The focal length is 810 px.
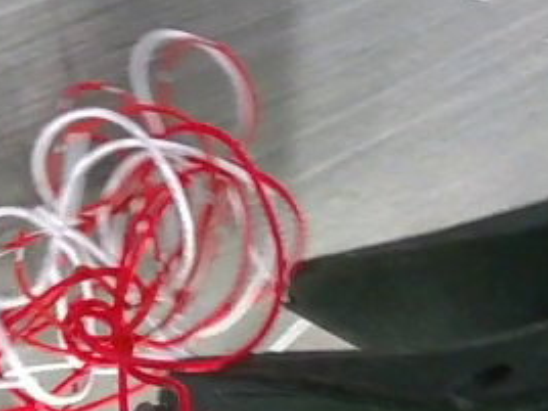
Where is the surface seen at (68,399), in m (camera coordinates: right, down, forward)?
(-0.059, 0.055, 0.222)

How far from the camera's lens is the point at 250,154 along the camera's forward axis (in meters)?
0.237

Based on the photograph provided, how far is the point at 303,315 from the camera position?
0.700ft

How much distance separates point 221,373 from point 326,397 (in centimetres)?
2.7

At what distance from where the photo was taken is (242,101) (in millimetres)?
229

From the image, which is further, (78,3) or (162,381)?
(78,3)

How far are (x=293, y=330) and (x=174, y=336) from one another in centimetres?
5.2

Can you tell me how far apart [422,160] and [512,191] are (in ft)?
0.185

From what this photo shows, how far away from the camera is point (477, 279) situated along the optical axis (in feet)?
0.607

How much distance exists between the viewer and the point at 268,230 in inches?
9.86

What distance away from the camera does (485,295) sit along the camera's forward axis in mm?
186

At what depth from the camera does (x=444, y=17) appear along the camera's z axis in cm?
26.3

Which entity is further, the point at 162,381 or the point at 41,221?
the point at 41,221

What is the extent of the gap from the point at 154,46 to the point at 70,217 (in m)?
0.048

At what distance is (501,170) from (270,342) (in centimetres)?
11.0

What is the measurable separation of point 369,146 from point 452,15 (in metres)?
0.047

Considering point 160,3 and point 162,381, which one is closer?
point 162,381

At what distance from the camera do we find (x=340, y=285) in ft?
0.666

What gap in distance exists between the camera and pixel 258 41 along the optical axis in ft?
0.736

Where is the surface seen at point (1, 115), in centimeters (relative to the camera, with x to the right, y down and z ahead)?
(-6.4, -2.1, 18.8)

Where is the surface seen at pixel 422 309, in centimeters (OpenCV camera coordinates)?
(3.5, 2.5, 19.5)
